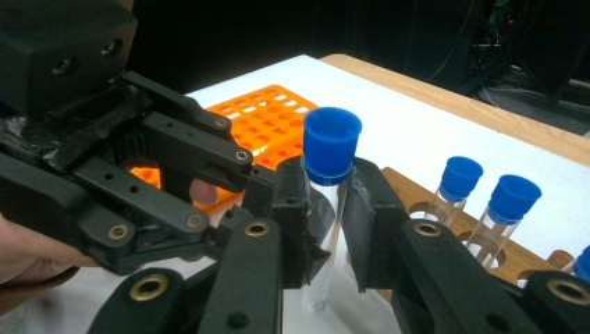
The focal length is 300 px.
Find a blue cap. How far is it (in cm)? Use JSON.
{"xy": [333, 125], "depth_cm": 7.3}
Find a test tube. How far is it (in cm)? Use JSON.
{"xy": [516, 192], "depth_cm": 12.9}
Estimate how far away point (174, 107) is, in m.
0.150
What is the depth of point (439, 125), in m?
0.393
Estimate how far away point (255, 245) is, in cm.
6.3
